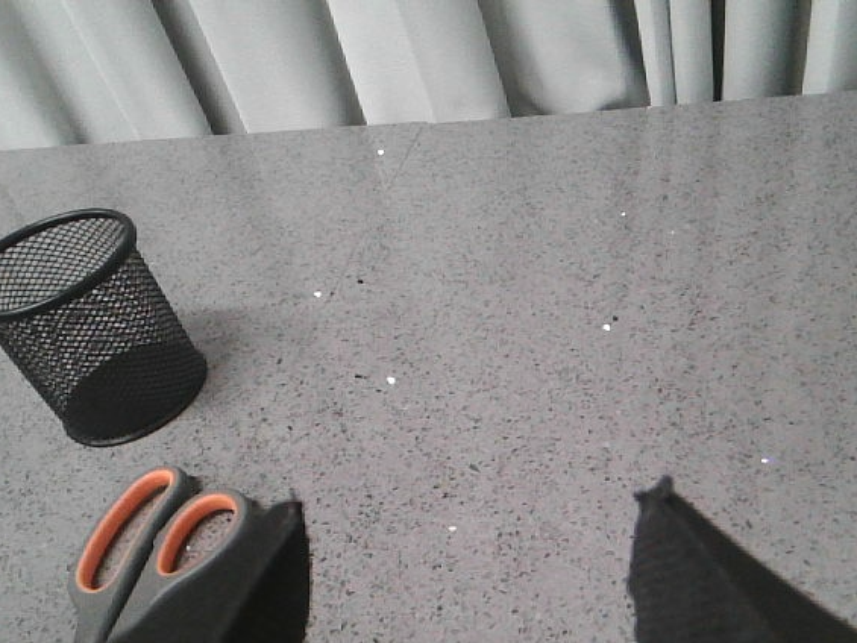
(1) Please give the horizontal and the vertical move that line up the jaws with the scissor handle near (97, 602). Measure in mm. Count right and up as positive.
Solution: -159, -142
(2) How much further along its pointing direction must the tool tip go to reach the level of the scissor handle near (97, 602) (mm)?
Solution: 163
